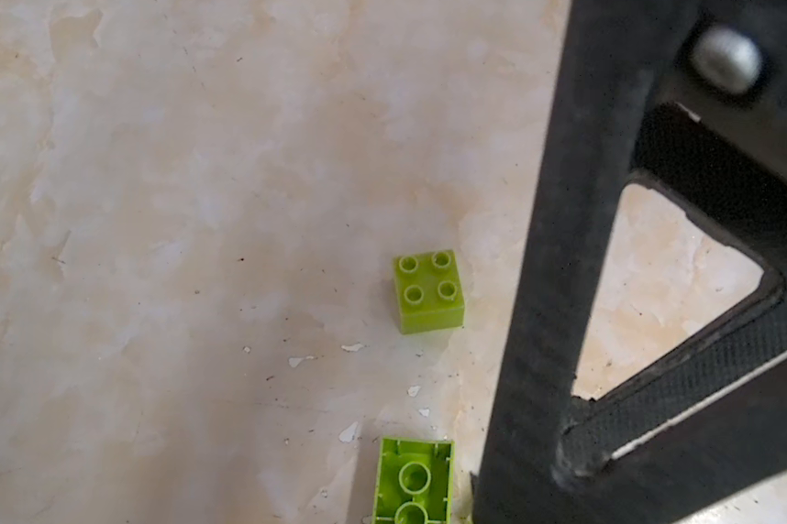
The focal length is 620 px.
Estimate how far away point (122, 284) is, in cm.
30.5
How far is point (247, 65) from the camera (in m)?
0.370
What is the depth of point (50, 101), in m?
0.346
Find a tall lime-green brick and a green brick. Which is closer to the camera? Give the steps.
Tall lime-green brick: pixel (427, 280), depth ~ 29.9 cm
Green brick: pixel (415, 463), depth ~ 26.1 cm
Depths: 26.1 < 29.9
Closer to the camera: green brick
